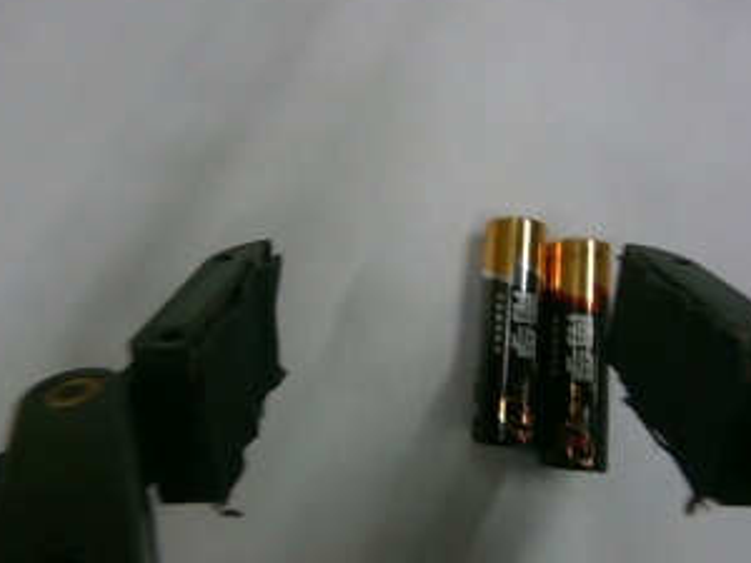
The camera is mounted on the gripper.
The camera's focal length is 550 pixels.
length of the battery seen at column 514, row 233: 48 mm
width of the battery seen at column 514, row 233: 11 mm
